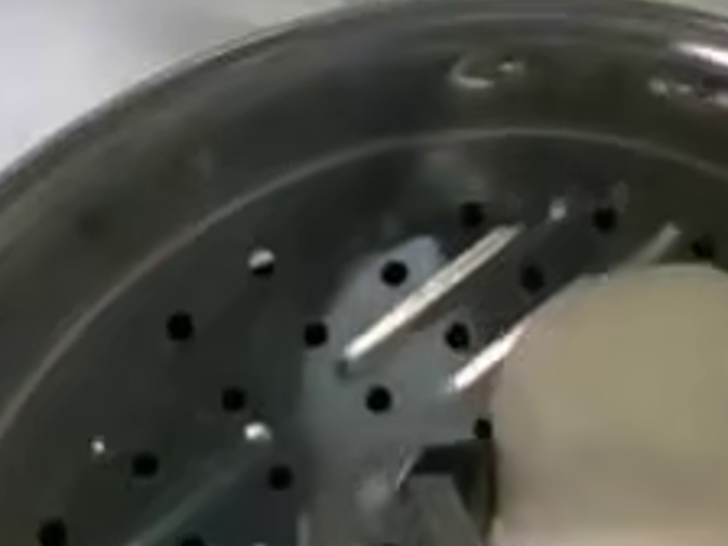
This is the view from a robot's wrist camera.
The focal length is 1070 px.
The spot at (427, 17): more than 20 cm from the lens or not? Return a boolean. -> True
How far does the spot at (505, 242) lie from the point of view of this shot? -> About 27.9 cm.
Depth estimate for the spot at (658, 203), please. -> About 26.8 cm.
